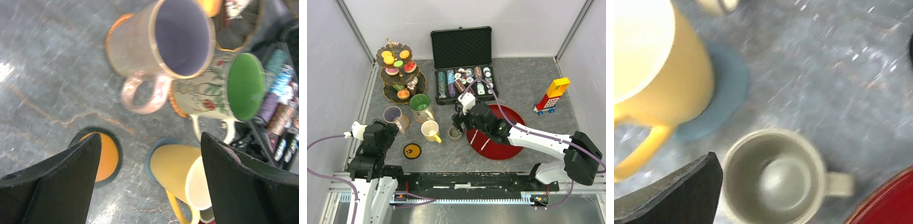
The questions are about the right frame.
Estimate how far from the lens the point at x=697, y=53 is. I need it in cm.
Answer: 25.8 cm from the camera.
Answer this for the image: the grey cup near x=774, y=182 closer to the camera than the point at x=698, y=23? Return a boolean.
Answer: true
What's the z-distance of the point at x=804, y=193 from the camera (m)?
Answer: It's 0.278 m away.
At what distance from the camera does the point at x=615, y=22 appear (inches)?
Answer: Somewhere near 9.7 in.
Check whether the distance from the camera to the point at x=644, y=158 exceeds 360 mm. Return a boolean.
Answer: false
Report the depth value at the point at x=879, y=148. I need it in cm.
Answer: Looks like 28.4 cm.
